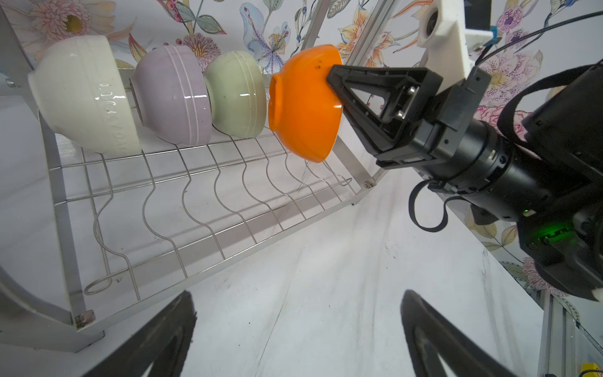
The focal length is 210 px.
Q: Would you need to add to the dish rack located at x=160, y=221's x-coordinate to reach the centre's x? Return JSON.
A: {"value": "yes"}
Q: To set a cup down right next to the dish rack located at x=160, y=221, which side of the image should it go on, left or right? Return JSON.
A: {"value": "left"}
